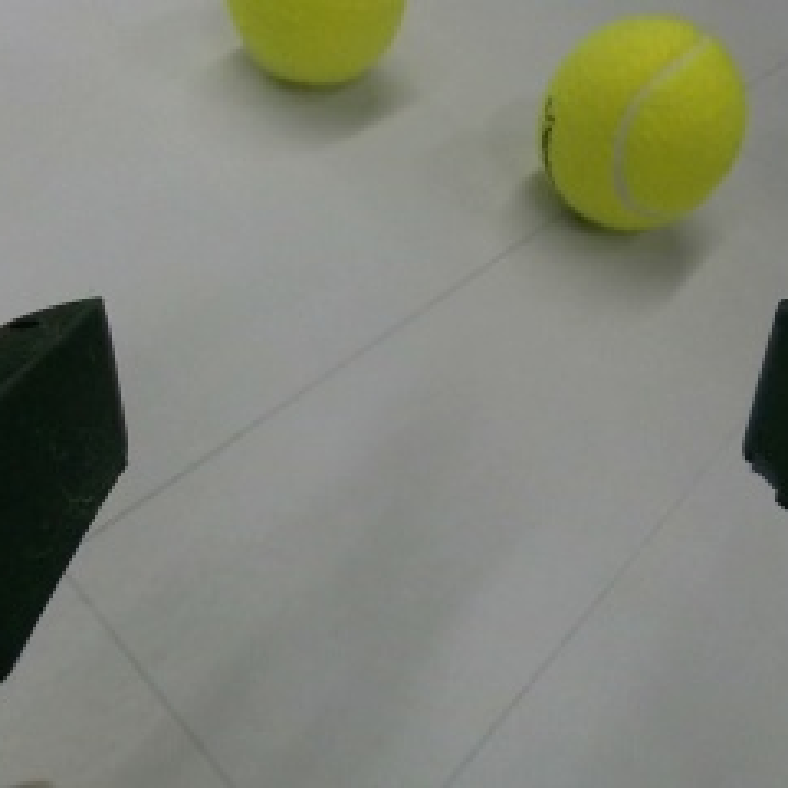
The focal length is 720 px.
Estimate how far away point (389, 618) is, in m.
0.163
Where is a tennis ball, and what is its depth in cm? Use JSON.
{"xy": [645, 113], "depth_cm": 21.0}
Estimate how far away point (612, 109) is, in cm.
21.3
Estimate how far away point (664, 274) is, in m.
0.249
